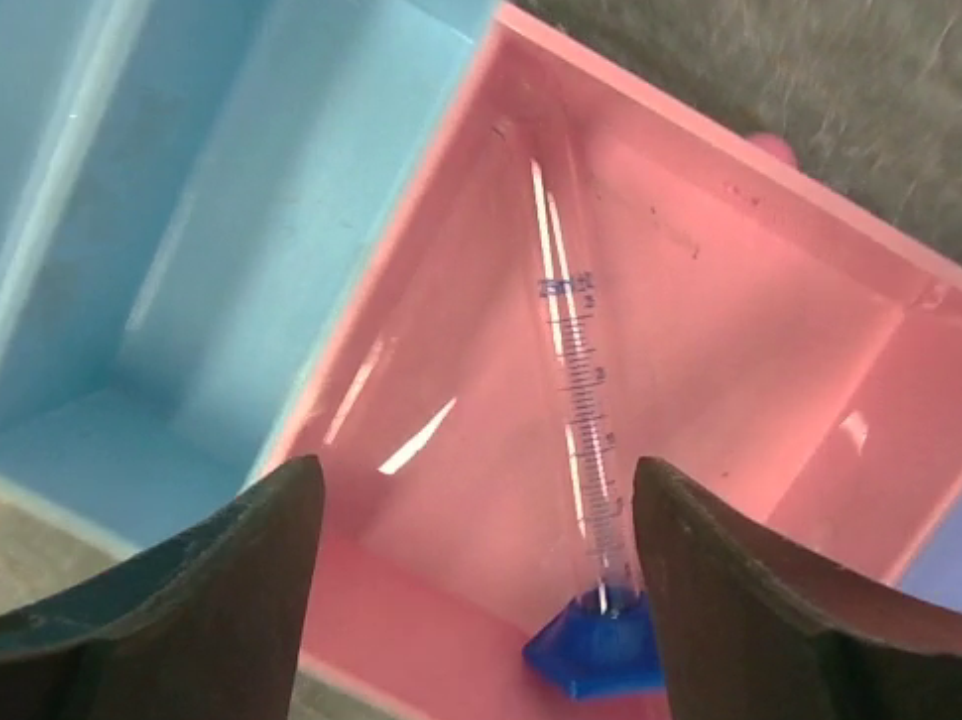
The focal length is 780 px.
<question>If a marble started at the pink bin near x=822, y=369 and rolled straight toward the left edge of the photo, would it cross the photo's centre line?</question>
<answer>yes</answer>
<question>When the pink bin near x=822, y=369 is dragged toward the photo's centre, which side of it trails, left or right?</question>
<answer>right</answer>
